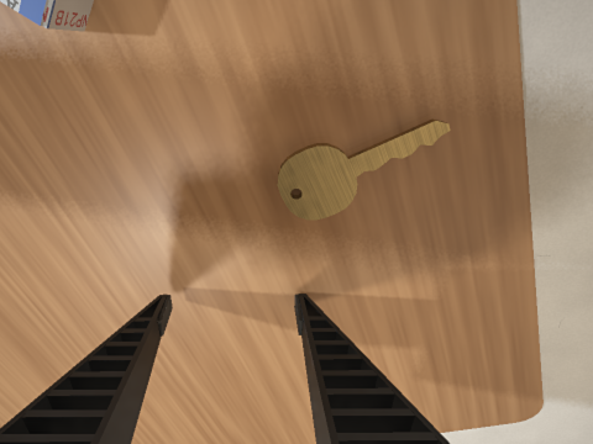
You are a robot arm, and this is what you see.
**How do I reposition the tool tip sideways and up or down so it's aimed at the key @ (340, 172)?**
Right: 37 mm and up: 56 mm.

**In the wrist image, what vertical offset does the spot at pixel (68, 151) have from the end effector's pointing axis?**
Up: 60 mm.

**To line the hand up with the spot at pixel (48, 80), how far left or right, and how far up or down?**
Left: 57 mm and up: 83 mm.

**How far must the end effector move forward until its tips are level with the spot at pixel (68, 151)?**
8 mm.

**Determine whether the spot at pixel (68, 151) is positioned to the right of the gripper in the frame.**
No.

